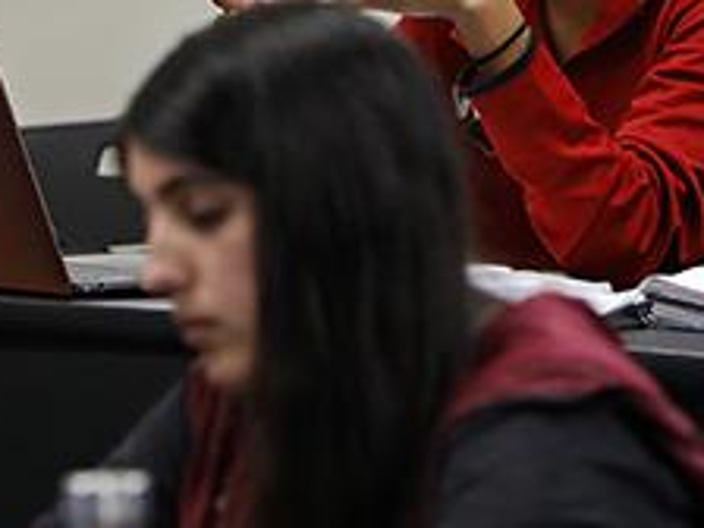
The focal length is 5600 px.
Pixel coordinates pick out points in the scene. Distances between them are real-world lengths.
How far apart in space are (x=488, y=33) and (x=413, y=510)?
2.71 meters

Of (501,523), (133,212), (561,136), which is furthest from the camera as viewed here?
(133,212)

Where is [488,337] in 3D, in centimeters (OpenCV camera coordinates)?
(8, 4, 324)

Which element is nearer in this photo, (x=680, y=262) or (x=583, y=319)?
(x=583, y=319)

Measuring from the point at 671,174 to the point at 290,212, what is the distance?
9.59 feet

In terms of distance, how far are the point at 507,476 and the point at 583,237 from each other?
284 cm

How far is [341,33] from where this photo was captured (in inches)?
127

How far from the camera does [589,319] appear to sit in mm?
3330

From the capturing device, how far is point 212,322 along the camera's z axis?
3176 mm

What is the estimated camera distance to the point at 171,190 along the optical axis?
3.19 m

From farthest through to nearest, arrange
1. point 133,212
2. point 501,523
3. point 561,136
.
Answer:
point 133,212 → point 561,136 → point 501,523

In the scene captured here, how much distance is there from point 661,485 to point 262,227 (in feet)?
0.88

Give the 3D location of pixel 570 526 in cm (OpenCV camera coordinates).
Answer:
(12, 14, 307)

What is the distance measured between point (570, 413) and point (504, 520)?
0.11 m

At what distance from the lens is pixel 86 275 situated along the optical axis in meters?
6.10

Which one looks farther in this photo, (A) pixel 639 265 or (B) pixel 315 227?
(A) pixel 639 265

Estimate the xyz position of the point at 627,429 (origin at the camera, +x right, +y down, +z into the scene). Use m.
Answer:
(0.16, 0.09, 3.17)

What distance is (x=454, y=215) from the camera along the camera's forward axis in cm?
318

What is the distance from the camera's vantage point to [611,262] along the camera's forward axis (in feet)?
19.7

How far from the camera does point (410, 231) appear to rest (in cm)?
314

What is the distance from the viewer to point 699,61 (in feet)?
20.2

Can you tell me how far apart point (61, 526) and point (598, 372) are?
63 cm

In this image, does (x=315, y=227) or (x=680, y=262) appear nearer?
(x=315, y=227)
